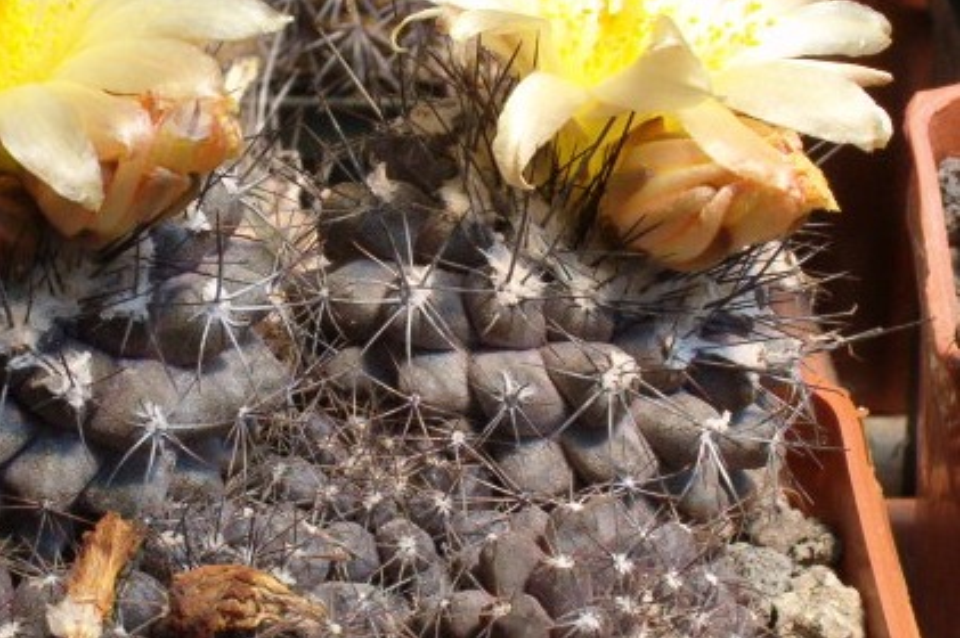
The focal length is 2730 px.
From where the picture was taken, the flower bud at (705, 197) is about 0.194 m away.
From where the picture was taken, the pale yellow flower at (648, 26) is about 0.198 m away.
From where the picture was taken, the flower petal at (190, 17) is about 0.186 m away.
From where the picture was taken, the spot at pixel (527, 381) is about 0.202 m away.
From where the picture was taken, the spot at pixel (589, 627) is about 0.195 m away.
